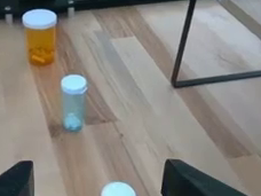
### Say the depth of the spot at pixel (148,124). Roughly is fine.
441 millimeters.

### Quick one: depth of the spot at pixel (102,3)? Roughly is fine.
667 millimeters.

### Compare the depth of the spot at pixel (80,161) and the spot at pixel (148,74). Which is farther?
The spot at pixel (148,74).

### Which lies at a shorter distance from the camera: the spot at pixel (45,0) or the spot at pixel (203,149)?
The spot at pixel (203,149).

